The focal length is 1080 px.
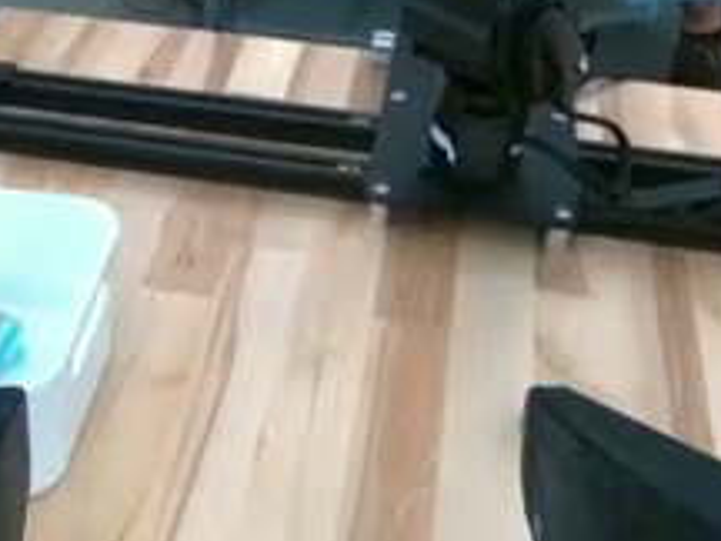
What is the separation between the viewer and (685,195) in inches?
26.73

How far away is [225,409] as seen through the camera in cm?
55.0

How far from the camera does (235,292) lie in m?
0.616

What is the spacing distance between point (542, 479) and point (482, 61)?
1.719ft

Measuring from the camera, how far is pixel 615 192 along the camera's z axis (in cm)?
68.6

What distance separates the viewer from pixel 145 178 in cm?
68.8

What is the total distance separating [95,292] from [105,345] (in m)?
0.049

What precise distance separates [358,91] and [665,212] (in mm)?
231

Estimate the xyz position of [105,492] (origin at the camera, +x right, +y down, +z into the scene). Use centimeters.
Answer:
(-12.1, 10.5, 50.2)

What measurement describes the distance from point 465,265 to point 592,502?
0.559 metres

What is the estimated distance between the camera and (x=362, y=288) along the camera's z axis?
0.629 m

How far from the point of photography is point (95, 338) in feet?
1.669

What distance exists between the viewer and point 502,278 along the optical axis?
2.118 ft

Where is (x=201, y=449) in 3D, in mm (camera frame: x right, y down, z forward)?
(-79, 88, 529)

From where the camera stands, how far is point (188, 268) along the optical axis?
24.70 inches

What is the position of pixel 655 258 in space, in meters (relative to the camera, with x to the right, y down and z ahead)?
(0.170, -0.007, 0.675)
